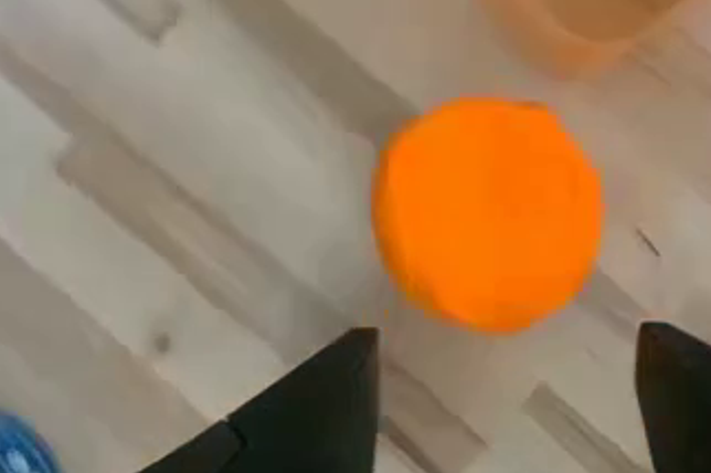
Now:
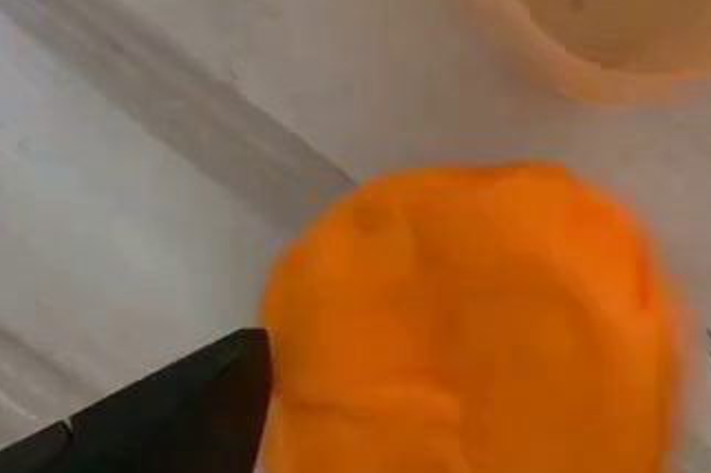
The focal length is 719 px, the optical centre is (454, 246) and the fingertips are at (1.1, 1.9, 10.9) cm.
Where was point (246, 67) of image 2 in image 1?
[359, 43]
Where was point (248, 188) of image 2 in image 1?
[357, 118]
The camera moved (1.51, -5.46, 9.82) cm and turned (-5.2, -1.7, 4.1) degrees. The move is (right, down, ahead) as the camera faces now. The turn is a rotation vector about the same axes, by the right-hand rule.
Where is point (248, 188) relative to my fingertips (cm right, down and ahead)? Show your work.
Same point in image 1: (357, 118)
Lens distortion: small
Corrected for the turn = (357, 118) rotated by (5.2, 1.7, -4.1) degrees = (366, 57)
Shift in y = 57 − 188 = -131 px
Pixels from centre = 57 − 246 = -189 px
Depth = (focal length × move down − pixels from centre × move ahead) / shift = (719 × (-5.46) − (-189) × 9.82) / (-131) = (-3925.74 − (-1855.98)) / (-131) = -2069.76 / (-131) = 15.8 cm
Right of the camera = (x − centre x) × depth / focal length = (248 − 454) × 15.8 / 719 = -4.5 cm
Down from the camera = (y − centre y) × depth / focal length = (188 − 246) × 15.8 / 719 = -1.3 cm
From the fingertips = (right, down, depth) − fingertips = (-4.5, -1.3, 15.8) − (1.1, 1.9, 10.9) = (-5.6, -3.2, 4.9) cm
Would the fingertips close on that exact spot? no
